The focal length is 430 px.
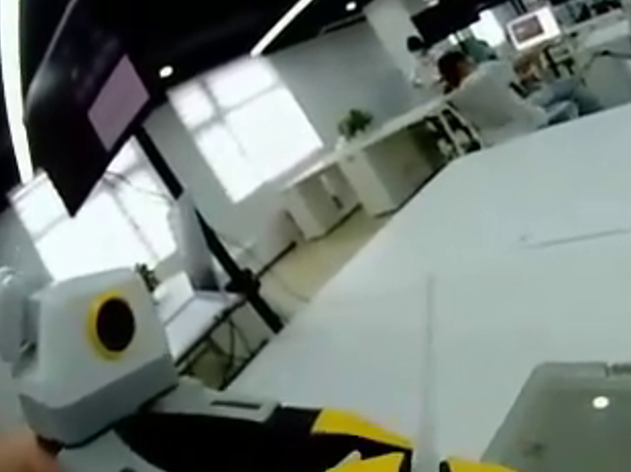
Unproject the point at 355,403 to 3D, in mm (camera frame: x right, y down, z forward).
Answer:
(42, 203, 493)

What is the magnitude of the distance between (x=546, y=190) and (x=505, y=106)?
4.393 ft

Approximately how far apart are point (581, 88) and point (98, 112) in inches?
92.86

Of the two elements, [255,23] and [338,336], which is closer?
[338,336]

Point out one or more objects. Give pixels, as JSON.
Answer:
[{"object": "clear divider", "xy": [428, 430]}]

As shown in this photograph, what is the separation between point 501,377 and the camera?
37.2cm

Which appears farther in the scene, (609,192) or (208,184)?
(208,184)

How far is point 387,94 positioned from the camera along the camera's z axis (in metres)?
6.53

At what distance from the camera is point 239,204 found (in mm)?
5363

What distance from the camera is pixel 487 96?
1833 mm

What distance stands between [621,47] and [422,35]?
2.05 metres

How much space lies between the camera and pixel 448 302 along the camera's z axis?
564mm

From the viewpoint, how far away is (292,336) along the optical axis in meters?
0.81

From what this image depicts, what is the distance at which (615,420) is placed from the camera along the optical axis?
0.22 meters

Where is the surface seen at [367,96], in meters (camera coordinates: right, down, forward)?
(0.734, -2.183, 6.469)

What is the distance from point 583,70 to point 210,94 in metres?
4.60

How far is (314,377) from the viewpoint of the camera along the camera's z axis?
0.62 meters

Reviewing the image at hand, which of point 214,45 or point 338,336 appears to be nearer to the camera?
point 338,336
